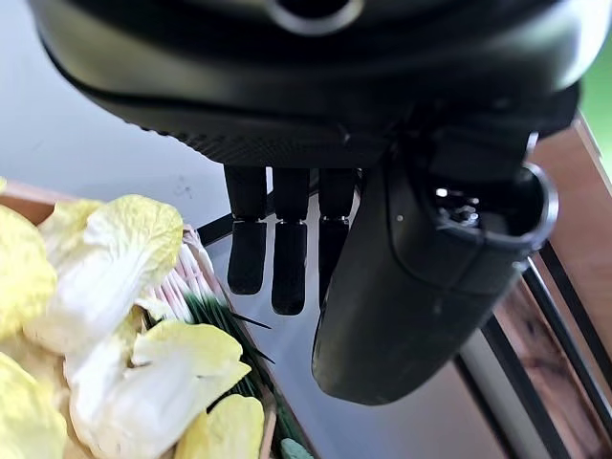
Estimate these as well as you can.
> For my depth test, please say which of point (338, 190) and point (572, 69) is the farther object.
point (338, 190)
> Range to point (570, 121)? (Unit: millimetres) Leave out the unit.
49
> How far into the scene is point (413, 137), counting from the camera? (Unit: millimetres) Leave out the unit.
53
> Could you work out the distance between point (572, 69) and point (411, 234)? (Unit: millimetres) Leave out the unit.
35
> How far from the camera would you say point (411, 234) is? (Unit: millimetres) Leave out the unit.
53
